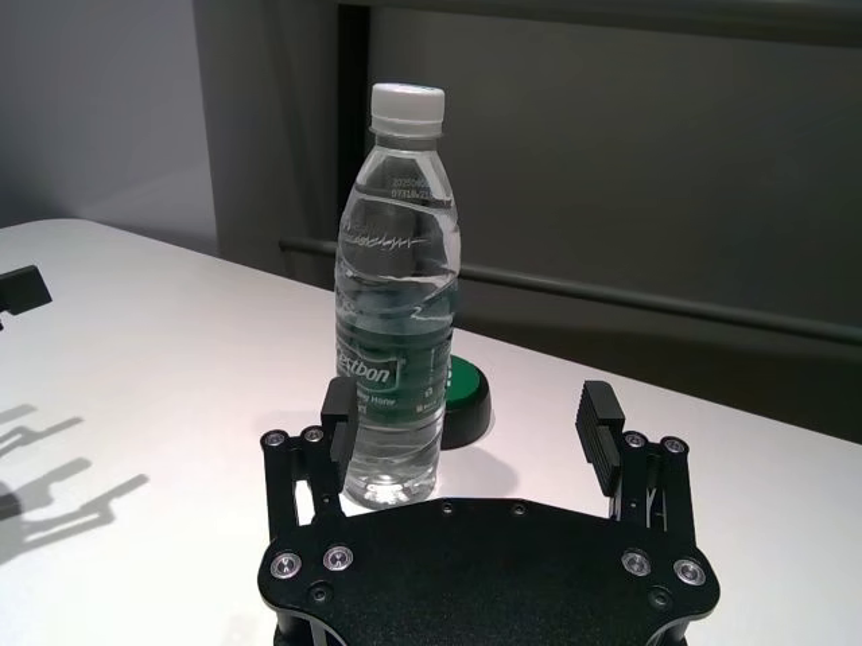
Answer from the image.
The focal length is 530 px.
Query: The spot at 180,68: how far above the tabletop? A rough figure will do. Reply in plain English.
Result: Relative to the tabletop, the height of the spot at 180,68 is 20 centimeters.
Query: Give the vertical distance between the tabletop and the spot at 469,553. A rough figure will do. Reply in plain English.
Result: Measured up from the tabletop, the spot at 469,553 is at 15 centimeters.
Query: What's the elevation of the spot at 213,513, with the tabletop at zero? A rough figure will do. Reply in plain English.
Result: The spot at 213,513 is 0 centimeters above the tabletop.
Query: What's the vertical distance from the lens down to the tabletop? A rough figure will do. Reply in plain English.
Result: The camera is 24 centimeters above the tabletop.
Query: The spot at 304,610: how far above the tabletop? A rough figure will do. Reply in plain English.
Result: Measured up from the tabletop, the spot at 304,610 is at 15 centimeters.
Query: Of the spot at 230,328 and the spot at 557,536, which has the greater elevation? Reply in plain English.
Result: The one that's higher is the spot at 557,536.
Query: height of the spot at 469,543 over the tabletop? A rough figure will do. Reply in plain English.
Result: The spot at 469,543 is 15 centimeters above the tabletop.
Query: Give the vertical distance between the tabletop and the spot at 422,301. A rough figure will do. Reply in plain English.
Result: Measured up from the tabletop, the spot at 422,301 is at 13 centimeters.
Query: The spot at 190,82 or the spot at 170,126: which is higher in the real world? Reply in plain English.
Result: Of the spot at 190,82 and the spot at 170,126, the spot at 190,82 is higher.
